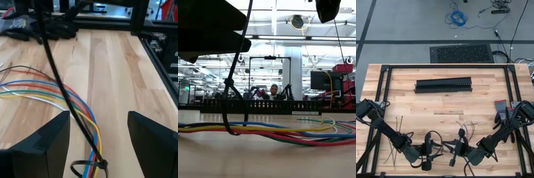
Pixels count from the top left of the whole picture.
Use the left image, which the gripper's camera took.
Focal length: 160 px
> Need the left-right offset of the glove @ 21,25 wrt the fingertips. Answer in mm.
Left by 190 mm.
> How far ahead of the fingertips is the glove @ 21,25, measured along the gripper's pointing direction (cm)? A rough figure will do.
37 cm.
